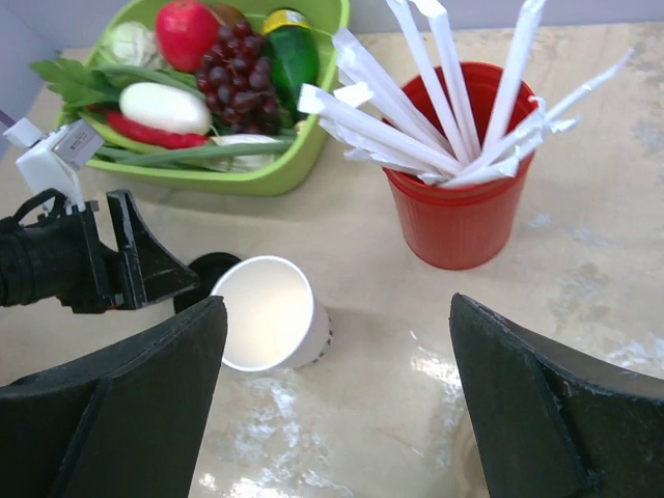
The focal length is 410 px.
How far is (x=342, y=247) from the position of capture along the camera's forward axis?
43.0cm

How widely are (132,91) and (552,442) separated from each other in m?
0.550

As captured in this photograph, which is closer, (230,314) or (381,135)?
(381,135)

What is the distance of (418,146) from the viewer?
0.858 feet

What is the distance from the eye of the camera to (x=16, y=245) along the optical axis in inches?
11.36

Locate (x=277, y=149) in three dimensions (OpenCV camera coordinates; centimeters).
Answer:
(-6.2, -10.4, 40.2)

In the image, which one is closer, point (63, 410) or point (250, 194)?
point (63, 410)

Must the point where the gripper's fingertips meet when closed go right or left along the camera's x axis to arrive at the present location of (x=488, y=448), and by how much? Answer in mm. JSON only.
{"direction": "right", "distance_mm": 42}

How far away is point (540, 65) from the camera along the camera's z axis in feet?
1.470

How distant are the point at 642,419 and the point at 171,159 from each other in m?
0.426

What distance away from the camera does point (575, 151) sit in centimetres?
40.2

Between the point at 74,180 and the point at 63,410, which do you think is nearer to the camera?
the point at 63,410

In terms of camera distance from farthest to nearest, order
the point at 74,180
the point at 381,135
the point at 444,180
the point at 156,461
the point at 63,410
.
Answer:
the point at 74,180 → the point at 444,180 → the point at 381,135 → the point at 156,461 → the point at 63,410

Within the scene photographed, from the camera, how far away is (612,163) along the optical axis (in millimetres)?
388

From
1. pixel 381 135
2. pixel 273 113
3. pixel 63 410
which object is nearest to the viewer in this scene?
pixel 63 410

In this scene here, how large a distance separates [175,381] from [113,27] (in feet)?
2.053

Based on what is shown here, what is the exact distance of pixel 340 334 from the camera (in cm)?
39.7

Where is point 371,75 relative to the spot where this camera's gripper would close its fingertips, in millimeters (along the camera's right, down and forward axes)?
(21, -129, 102)

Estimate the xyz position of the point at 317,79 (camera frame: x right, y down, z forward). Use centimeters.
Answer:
(-2.6, -20.5, 47.3)

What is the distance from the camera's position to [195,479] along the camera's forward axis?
383mm

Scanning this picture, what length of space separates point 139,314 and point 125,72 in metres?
0.299

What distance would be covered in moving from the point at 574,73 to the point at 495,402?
456mm

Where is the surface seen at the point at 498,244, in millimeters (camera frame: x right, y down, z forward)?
(142, -10, 365)

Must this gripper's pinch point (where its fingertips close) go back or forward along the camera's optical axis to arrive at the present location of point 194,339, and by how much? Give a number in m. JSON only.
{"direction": "back", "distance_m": 0.032}

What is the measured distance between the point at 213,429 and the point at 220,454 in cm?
2.5

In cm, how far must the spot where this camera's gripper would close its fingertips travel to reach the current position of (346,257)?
27.7

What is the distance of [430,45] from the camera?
0.499m
